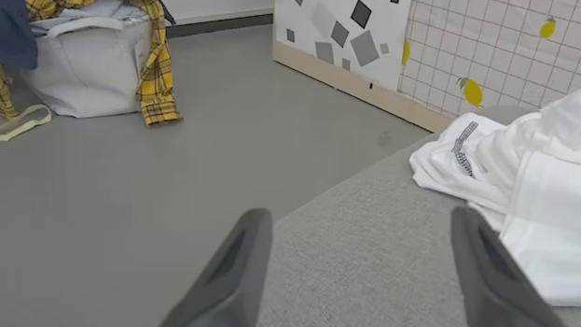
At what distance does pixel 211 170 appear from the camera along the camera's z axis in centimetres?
111.2

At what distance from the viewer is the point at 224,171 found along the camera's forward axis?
1.114m

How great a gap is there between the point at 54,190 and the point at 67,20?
0.396m

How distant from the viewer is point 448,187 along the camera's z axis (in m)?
0.382

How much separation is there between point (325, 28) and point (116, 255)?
944 millimetres

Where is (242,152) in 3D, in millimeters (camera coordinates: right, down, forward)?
(-119, -27, 1186)

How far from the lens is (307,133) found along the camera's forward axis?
4.228 ft

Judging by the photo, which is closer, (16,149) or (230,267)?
(230,267)

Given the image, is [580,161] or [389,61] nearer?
[580,161]

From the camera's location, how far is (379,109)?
1.437m

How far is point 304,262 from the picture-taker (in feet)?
1.074

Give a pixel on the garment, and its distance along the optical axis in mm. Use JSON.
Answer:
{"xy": [567, 199], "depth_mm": 299}

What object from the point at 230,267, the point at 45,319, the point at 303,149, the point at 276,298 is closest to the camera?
the point at 230,267

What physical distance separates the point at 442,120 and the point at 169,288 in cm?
84.9

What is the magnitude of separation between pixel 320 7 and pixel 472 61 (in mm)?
530

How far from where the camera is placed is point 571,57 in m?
0.954

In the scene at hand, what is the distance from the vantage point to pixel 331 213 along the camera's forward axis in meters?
0.373

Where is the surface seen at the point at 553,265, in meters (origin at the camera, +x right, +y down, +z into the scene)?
(0.174, 0.067, 0.283)
